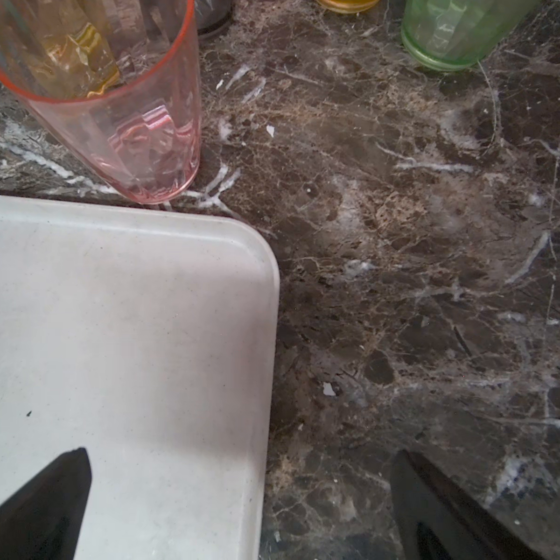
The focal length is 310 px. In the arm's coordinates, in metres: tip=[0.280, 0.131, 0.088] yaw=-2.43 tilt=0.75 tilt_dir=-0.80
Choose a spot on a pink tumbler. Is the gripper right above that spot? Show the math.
Pink tumbler: pixel (129, 121)
Spot straight below the gripper: (246, 433)
Error right in the picture ≈ -0.045 m
Error up in the picture ≈ 0.115 m
Picture right, in the arm's axes = (cos(yaw), sin(yaw)) = (cos(-2.43), sin(-2.43)) = (-0.757, -0.653)
Picture up, in the arm's axes = (-sin(yaw), cos(yaw)) = (0.653, -0.757)
Move = error right × picture right + error up × picture up = -0.045 × (-0.757, -0.653) + 0.115 × (0.653, -0.757) = (0.109, -0.058) m
New position = tip + move = (0.280, 0.131) + (0.109, -0.058) = (0.389, 0.073) m
Length of the move = √(0.109² + (-0.058)²) = 0.123 m
Lined up (within 0.02 m)? 0.123 ≥ 0.02, so no
